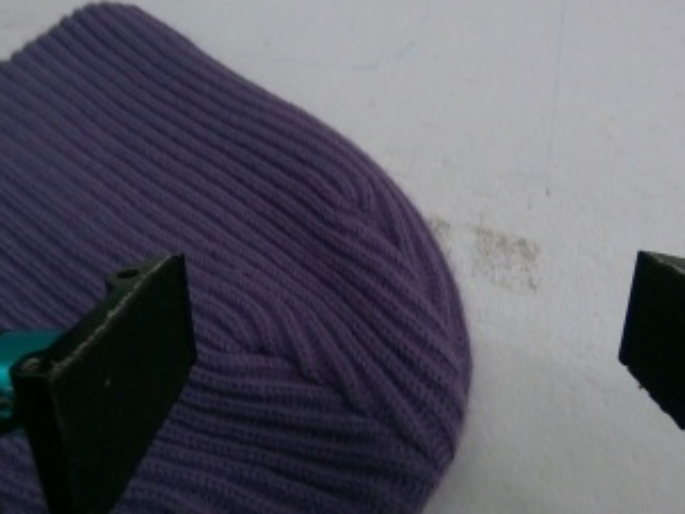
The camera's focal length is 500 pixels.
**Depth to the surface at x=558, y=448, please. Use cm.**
13.6 cm.

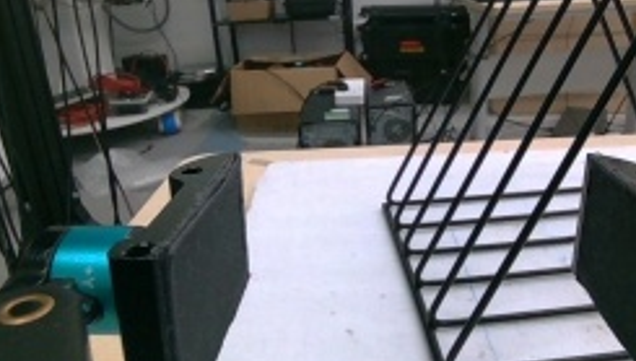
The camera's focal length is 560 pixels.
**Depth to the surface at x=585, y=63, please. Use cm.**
186.0 cm.

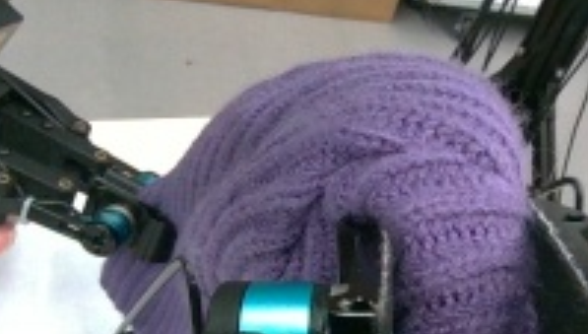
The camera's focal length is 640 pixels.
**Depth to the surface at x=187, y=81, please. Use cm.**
166.3 cm.

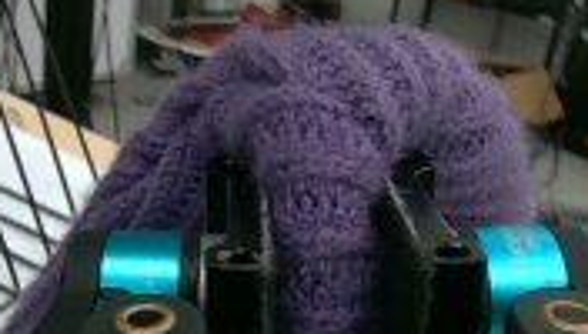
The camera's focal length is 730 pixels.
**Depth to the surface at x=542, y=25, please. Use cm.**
322.8 cm.

